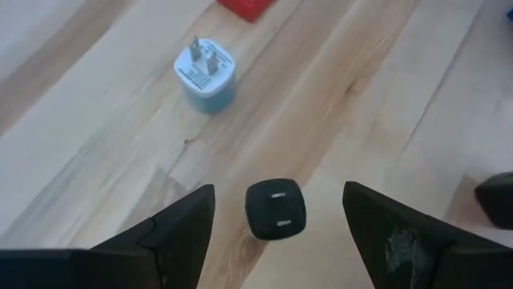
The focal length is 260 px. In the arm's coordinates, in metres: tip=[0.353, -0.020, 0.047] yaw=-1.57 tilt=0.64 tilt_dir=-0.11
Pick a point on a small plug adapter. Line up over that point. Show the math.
Small plug adapter: at (274, 209)
Where the gripper would land: (275, 197)
Offset right in the picture ≈ -0.001 m
Offset up in the picture ≈ -0.006 m
Picture right, in the arm's axes = (cos(yaw), sin(yaw)) = (cos(-1.57), sin(-1.57)) = (0.001, -1.000)
Picture up, in the arm's axes = (-sin(yaw), cos(yaw)) = (1.000, 0.001)
Move = offset right · picture right + offset up · picture up = -0.001 · (0.001, -1.000) + (-0.006) · (1.000, 0.001) = (-0.006, 0.001) m
New position = tip + move = (0.353, -0.020) + (-0.006, 0.001) = (0.347, -0.019) m
Length of the move = √((-0.006)² + 0.001²) = 0.006 m
Lined up before the move (within 0.02 m)? 0.006 < 0.02, so yes
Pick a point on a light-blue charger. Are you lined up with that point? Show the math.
Light-blue charger: at (206, 74)
Where the gripper would land: (275, 197)
Offset right in the picture ≈ -0.037 m
Offset up in the picture ≈ 0.067 m
Picture right, in the arm's axes = (cos(yaw), sin(yaw)) = (cos(-1.57), sin(-1.57)) = (0.001, -1.000)
Picture up, in the arm's axes = (-sin(yaw), cos(yaw)) = (1.000, 0.001)
Move = offset right · picture right + offset up · picture up = -0.037 · (0.001, -1.000) + 0.067 · (1.000, 0.001) = (0.067, 0.037) m
New position = tip + move = (0.353, -0.020) + (0.067, 0.037) = (0.420, 0.017) m
Length of the move = √(0.067² + 0.037²) = 0.077 m
Lined up (within 0.02 m)? 0.077 ≥ 0.02, so no
